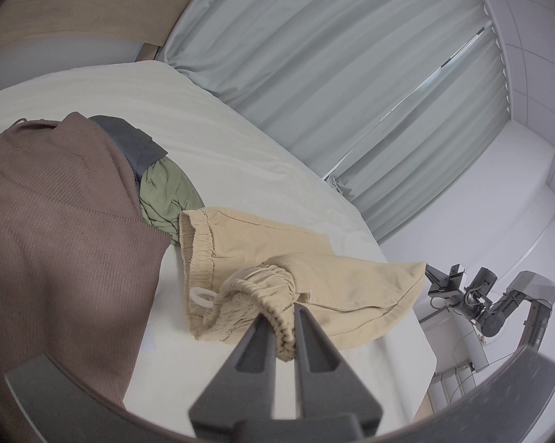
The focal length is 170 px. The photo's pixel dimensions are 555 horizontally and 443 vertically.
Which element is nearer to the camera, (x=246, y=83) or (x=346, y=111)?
(x=246, y=83)

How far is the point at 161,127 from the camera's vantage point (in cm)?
33.4

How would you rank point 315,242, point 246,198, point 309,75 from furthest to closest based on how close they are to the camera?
1. point 309,75
2. point 315,242
3. point 246,198

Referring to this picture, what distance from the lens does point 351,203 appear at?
5.357ft

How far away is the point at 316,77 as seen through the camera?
0.84 metres

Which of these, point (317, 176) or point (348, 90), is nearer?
point (348, 90)

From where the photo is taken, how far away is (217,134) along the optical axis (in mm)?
526

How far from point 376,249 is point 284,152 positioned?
0.93 m

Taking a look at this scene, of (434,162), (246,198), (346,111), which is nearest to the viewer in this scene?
(246,198)

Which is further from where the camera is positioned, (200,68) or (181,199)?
(200,68)

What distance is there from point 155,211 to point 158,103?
0.43 m

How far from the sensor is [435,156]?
49.45 inches

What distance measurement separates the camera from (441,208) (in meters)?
1.56

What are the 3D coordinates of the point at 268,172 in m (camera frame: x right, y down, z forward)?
(-0.033, -0.178, 0.615)

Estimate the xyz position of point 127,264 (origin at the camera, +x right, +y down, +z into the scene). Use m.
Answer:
(-0.142, 0.042, 0.132)

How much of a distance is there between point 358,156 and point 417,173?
2.458 feet

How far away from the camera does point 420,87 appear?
33.40 inches

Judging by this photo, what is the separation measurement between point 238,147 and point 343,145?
941mm

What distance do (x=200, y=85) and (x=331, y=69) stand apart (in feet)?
2.56

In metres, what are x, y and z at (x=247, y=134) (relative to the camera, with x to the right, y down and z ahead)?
(-0.143, -0.416, 0.772)

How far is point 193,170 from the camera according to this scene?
0.34 meters

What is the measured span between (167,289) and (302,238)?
0.35 meters

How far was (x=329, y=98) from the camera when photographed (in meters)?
0.94
